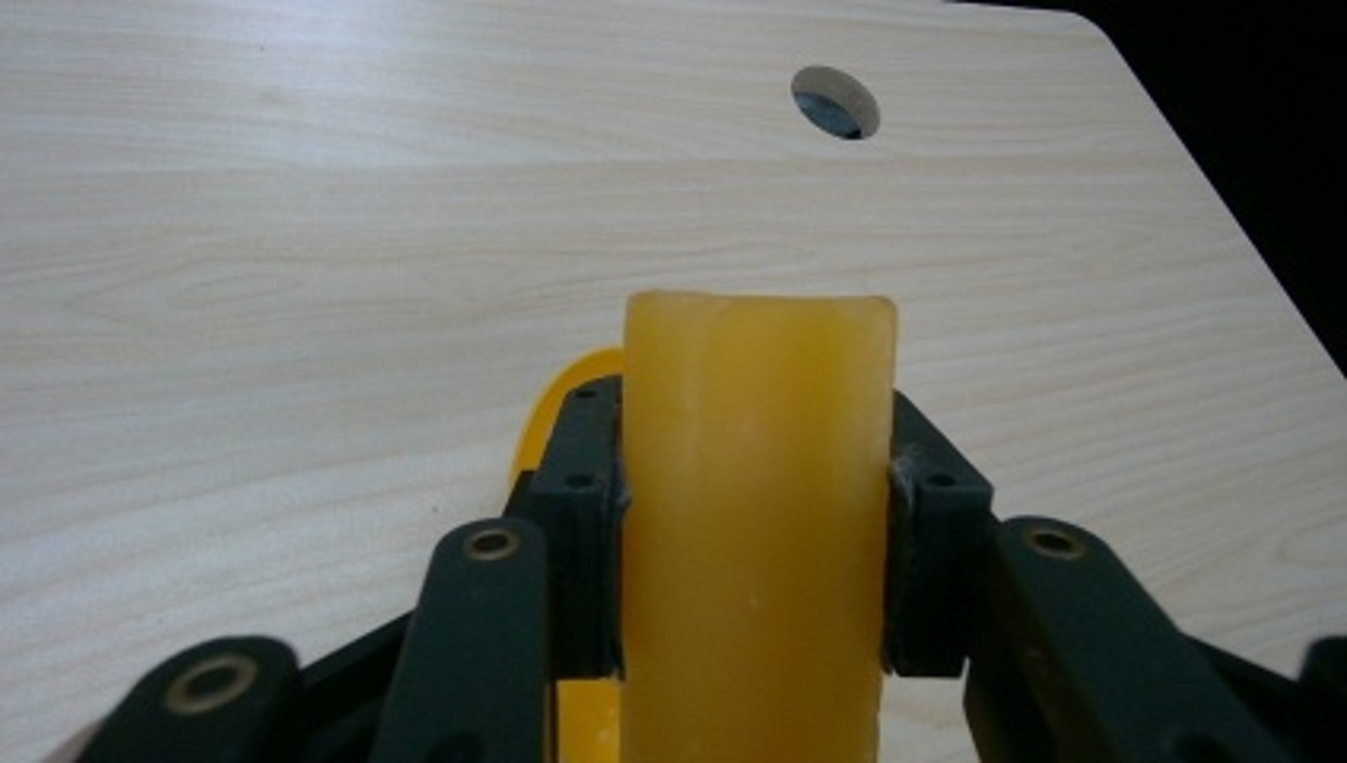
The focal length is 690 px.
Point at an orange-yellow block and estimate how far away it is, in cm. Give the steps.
Position in the image: (760, 373)
Endpoints: (625, 527), (883, 529)
Apparent size = √((883 - 625)² + (529 - 527)²) = 258 px
True size ≈ 2.9 cm
Depth = focal length × true size / apparent size = 690 × 2.9 / 258 = 7.8 cm
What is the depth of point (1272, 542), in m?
0.31
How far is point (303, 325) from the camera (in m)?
0.21
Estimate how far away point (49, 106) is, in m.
0.22
